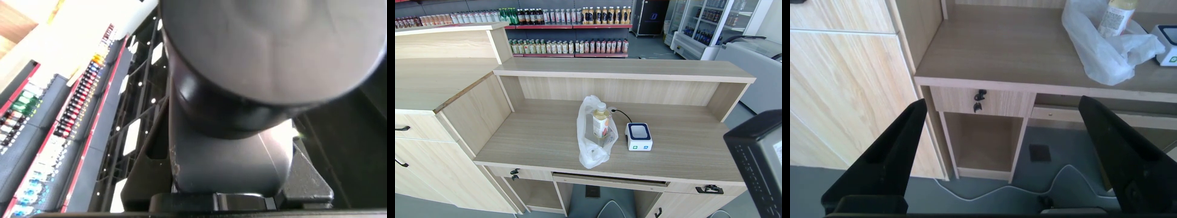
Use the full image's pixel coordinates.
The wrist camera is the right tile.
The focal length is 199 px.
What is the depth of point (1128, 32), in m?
0.551
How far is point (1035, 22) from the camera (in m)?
0.698
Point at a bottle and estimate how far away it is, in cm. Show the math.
Location: (1115, 15)
Opposite edges: (1105, 12), (1127, 21)
Apparent span = √((1127 − 1105)² + (21 − 12)²) = 24 px
Physical span ≈ 5.9 cm
Distance = focal length × physical span ÷ apparent span = 199 × 5.9 ÷ 24 = 48.9 cm
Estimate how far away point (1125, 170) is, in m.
0.088
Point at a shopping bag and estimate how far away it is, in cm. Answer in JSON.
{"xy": [1098, 55], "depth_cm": 47.7}
